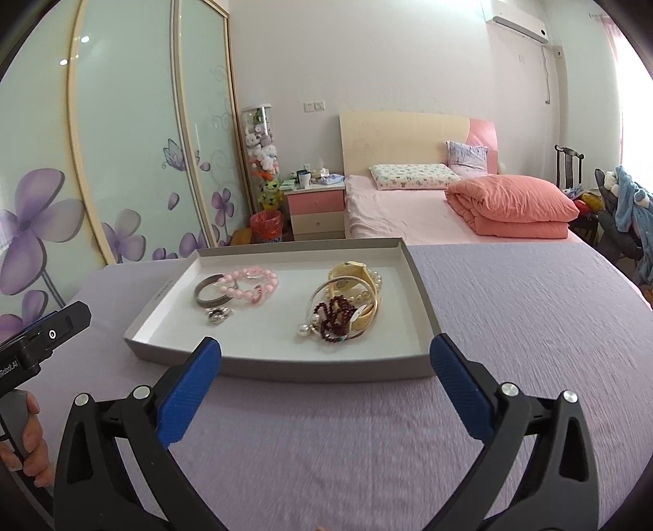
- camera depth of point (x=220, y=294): 318 mm.
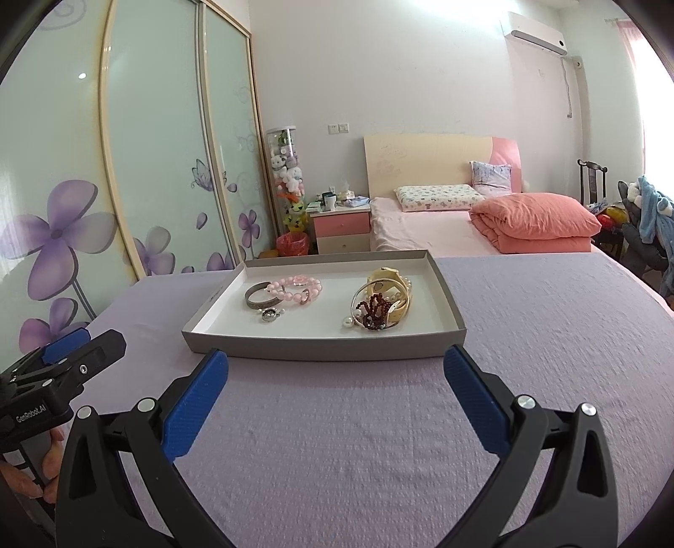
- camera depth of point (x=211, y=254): 1361 mm.
